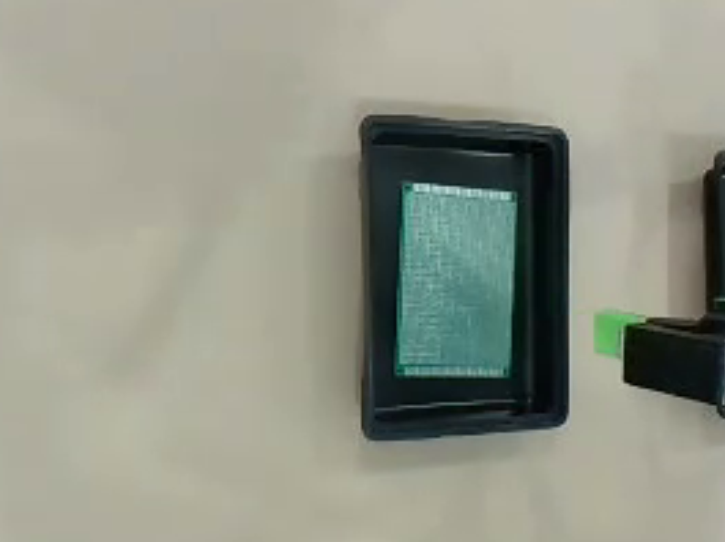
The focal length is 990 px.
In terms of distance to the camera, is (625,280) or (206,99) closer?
(206,99)

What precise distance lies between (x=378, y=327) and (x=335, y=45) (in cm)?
17.4

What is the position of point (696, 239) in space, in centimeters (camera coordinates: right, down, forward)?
(23.8, -2.7, 68.1)

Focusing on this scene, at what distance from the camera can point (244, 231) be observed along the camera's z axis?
57.4cm

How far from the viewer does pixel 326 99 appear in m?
0.591

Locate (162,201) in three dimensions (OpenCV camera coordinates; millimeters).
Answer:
(-114, -41, 559)

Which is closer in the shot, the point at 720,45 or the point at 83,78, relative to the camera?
the point at 83,78

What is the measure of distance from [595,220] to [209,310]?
0.870 ft

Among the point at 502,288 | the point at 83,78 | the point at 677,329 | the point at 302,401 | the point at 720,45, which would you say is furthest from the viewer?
the point at 720,45

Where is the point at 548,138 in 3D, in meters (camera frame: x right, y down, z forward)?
(0.116, -0.085, 0.611)

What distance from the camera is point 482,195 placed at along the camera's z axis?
62.3 centimetres

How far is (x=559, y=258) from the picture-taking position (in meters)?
0.614

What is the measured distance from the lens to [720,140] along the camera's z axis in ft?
2.260

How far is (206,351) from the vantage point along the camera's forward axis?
567 mm

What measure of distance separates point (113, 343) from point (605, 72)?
1.212ft

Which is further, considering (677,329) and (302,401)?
(302,401)

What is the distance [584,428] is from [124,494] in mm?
308

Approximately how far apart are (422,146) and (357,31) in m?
0.082

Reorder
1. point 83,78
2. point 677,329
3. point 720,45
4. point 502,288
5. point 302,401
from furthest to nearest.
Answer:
point 720,45, point 502,288, point 302,401, point 83,78, point 677,329

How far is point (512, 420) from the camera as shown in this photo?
600 mm

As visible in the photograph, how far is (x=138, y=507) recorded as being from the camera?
1.816 feet

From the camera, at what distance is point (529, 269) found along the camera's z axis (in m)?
0.634

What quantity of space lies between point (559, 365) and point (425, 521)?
0.432 ft
